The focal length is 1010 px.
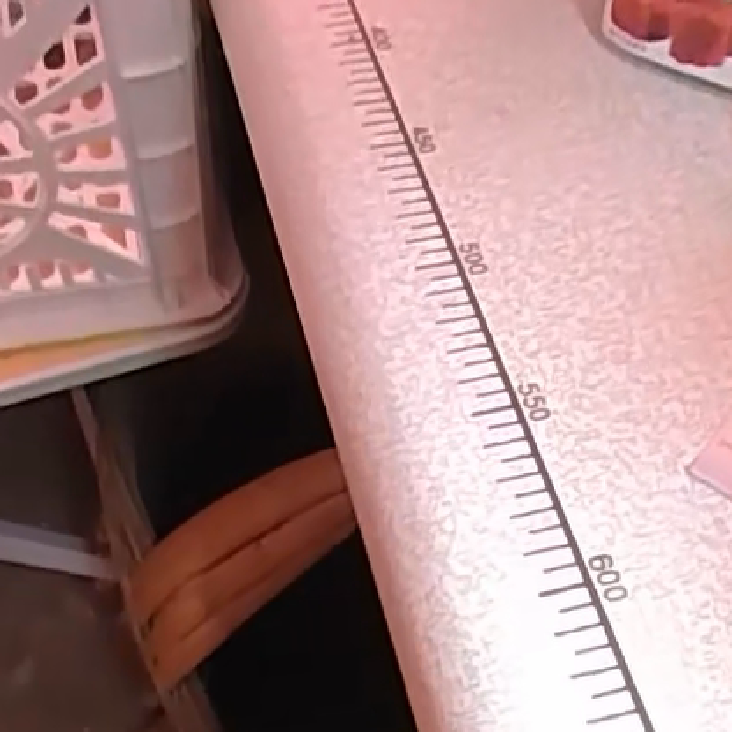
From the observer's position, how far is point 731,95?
323mm

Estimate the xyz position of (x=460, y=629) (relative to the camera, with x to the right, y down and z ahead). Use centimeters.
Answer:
(2.1, 6.0, 22.4)

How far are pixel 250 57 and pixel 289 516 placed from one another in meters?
0.299

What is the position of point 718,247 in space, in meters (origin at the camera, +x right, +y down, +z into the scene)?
(0.100, -0.033, 0.287)

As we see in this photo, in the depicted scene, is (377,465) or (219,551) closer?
(377,465)

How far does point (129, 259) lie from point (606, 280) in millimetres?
318

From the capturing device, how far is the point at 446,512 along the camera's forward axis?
0.240 metres

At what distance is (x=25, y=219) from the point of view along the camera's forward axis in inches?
19.66

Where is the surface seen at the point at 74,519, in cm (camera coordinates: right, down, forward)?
(-30.3, 16.1, 105.2)

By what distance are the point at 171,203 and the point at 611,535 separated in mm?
341

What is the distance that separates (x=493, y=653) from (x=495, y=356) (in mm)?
80

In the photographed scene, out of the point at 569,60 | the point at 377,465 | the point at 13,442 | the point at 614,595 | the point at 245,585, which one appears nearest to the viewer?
the point at 614,595

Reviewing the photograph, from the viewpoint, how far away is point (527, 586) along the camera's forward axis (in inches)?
8.84

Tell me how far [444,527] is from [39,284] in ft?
1.193

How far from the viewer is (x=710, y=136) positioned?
316 mm

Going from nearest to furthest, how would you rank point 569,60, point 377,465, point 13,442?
point 377,465 → point 569,60 → point 13,442

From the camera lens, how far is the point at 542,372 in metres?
0.260

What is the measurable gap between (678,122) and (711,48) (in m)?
0.023

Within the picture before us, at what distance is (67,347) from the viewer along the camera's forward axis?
0.549m

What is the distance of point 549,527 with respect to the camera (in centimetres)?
23.3

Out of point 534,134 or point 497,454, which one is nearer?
point 497,454

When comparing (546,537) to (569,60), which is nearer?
(546,537)

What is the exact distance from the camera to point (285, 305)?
32.74 inches
